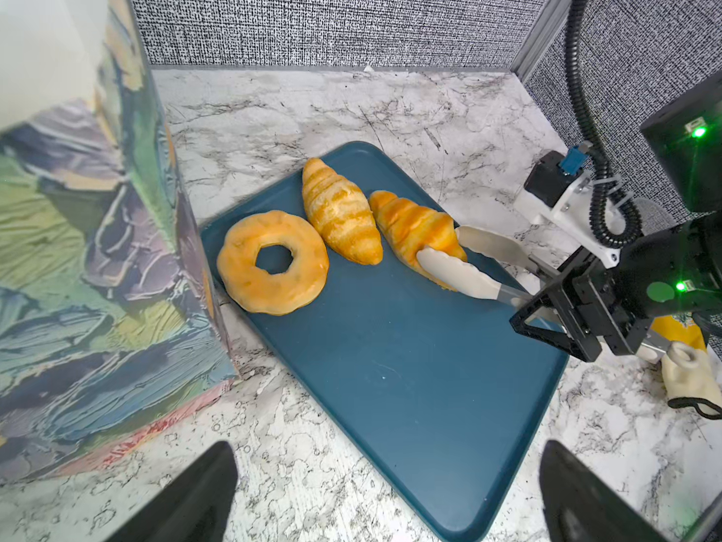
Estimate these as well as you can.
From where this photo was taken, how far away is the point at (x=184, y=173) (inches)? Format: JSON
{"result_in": 15}
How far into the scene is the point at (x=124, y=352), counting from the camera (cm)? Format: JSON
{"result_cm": 15}
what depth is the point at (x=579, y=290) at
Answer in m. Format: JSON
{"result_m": 0.23}
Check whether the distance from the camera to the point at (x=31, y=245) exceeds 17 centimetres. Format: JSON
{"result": false}
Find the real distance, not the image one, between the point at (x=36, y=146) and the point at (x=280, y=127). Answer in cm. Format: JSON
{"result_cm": 41}
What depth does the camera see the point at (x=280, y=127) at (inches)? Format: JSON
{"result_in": 18}
